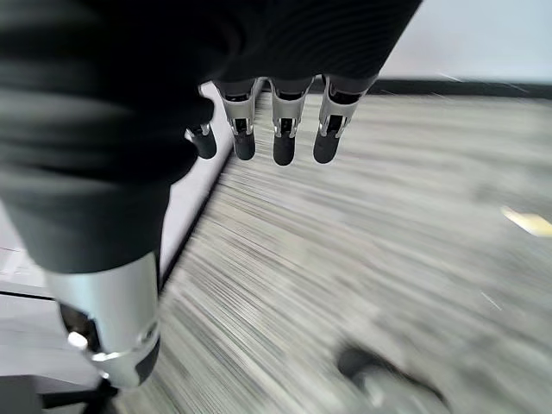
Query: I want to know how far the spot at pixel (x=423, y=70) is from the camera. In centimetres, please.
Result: 61.7
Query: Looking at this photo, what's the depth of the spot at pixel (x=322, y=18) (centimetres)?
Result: 6.1
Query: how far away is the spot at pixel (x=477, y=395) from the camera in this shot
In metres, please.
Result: 0.446
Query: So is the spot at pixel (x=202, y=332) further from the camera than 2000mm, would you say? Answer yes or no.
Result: No.
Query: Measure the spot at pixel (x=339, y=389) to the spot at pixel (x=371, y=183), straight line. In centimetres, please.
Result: 46.2
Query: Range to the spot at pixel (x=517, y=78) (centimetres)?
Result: 52.3
